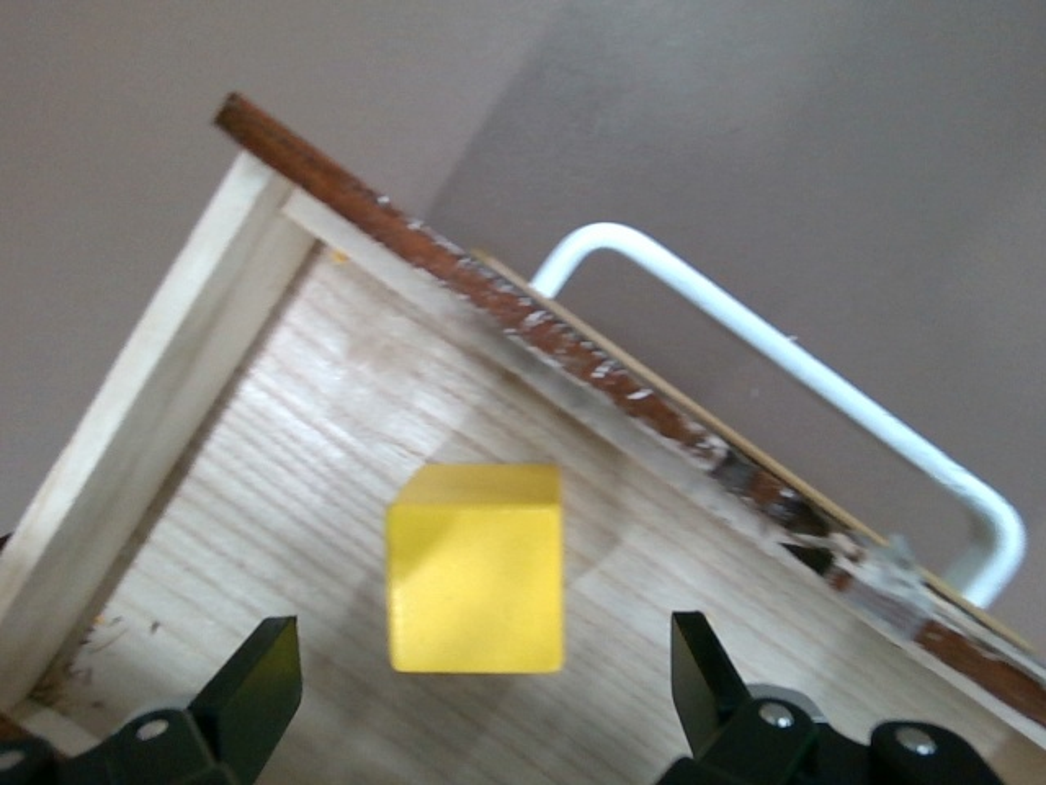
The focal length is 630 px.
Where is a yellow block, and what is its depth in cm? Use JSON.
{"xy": [474, 532], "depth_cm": 16.8}
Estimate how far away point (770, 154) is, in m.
0.303
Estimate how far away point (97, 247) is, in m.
0.328
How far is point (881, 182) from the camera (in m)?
0.302
